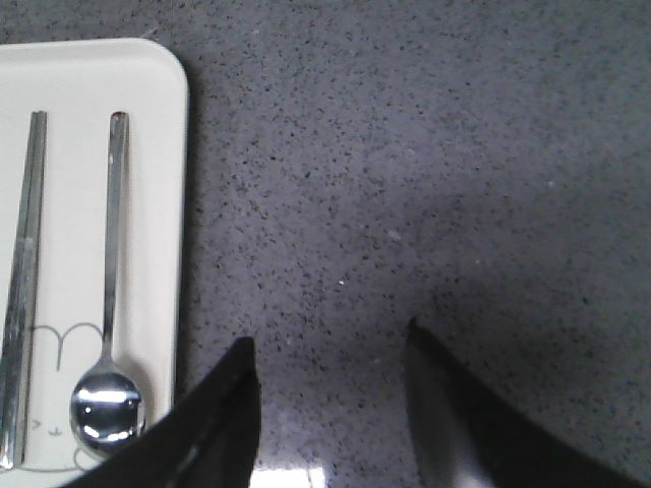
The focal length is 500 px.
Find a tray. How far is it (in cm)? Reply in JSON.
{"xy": [77, 80], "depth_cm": 29.2}
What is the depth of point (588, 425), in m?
0.236
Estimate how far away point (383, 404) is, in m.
0.243
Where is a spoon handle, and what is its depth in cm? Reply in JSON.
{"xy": [118, 137], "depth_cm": 28.1}
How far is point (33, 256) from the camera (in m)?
0.267
